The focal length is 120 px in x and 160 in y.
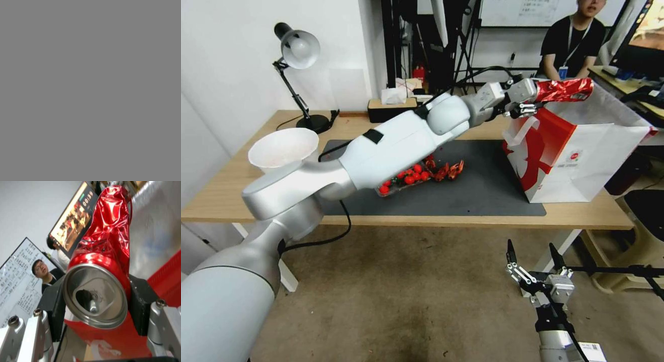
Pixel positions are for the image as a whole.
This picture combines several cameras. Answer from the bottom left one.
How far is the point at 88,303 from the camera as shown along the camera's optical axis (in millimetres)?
133

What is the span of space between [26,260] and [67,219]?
161.7 centimetres

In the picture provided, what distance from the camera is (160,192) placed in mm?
262

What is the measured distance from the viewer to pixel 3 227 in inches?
98.57

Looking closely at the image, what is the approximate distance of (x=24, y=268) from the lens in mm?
2406

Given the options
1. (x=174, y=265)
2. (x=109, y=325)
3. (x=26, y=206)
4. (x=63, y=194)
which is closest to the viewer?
(x=109, y=325)

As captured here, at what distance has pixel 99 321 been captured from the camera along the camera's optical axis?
133 millimetres

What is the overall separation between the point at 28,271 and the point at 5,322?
84.8cm

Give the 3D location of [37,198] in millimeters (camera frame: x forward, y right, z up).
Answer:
(3361, -1487, 1548)

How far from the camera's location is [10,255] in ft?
7.601

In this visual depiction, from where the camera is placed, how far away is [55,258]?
297.7cm

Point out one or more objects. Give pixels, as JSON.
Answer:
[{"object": "can", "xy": [106, 246]}]

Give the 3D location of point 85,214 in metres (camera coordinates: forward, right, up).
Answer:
(1.383, -0.054, 0.477)

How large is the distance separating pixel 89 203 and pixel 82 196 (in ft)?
0.339

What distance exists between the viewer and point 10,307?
200.4 cm

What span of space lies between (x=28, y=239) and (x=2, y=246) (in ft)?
1.710

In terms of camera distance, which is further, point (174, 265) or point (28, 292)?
point (28, 292)

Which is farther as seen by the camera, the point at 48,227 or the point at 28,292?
the point at 48,227
